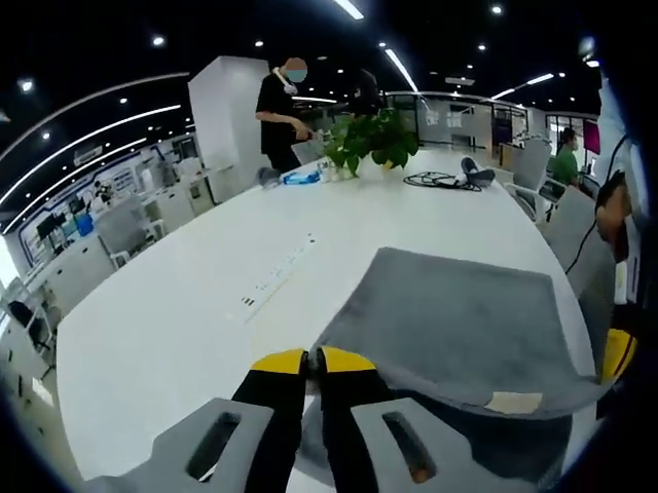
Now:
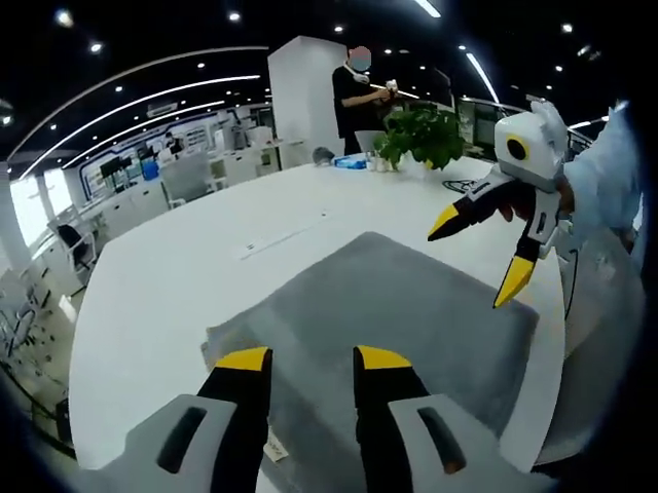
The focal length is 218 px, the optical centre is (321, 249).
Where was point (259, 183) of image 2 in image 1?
[211, 218]
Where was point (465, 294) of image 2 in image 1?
[493, 282]
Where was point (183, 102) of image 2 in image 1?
[107, 144]
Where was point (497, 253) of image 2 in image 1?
[491, 236]
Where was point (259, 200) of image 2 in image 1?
[222, 238]
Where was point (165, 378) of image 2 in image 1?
out of view
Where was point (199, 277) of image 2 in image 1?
[204, 358]
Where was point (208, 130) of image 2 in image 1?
[134, 172]
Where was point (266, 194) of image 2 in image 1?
[227, 229]
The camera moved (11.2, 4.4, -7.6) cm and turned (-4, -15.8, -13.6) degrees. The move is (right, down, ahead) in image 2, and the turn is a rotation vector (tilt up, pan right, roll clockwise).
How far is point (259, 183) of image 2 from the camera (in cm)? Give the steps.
In image 1: (211, 218)
Lens distortion: too large to triangulate
Depth: about 88.9 cm
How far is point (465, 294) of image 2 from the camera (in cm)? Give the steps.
In image 1: (493, 282)
Lens distortion: too large to triangulate
Depth: about 26.9 cm
